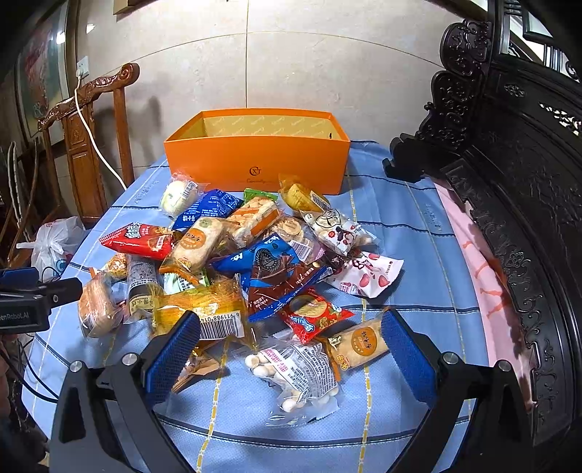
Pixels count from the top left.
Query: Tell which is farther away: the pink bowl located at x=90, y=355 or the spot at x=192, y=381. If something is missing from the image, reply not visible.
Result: not visible
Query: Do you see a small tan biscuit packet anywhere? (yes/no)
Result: Yes
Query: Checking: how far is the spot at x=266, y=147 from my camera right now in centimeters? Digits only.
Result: 34.6
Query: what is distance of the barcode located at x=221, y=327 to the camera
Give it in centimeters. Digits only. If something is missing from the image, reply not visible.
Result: 18.2
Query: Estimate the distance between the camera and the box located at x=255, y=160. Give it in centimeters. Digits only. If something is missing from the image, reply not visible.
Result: 36.5
